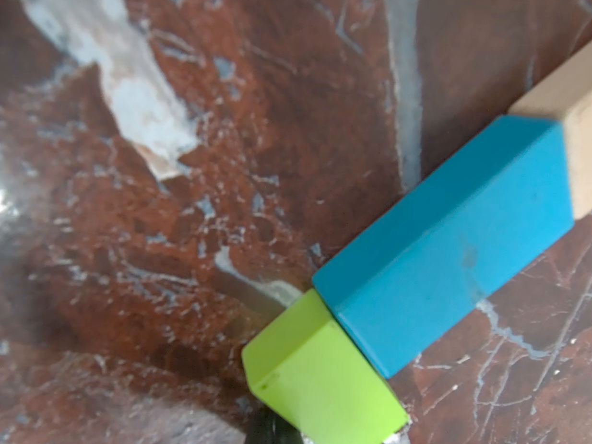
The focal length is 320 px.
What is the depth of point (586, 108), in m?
0.066
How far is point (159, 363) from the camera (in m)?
0.078
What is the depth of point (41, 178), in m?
0.056
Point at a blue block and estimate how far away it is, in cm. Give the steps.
Location: (482, 217)
Edge pixels: (346, 329), (564, 148)
Size in the image = sqrt((564 - 346)**2 + (329 - 148)**2) = 283 px
Actual size ~ 5.9 cm
Distance = focal length * actual size / size in the image = 320 * 5.9 / 283 = 6.7 cm
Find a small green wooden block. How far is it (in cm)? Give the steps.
Location: (313, 377)
Edge pixels: (282, 416), (361, 354)
Size in the image = sqrt((361 - 282)**2 + (416 - 354)**2) = 100 px
Actual size ~ 2.4 cm
Distance = focal length * actual size / size in the image = 320 * 2.4 / 100 = 7.7 cm
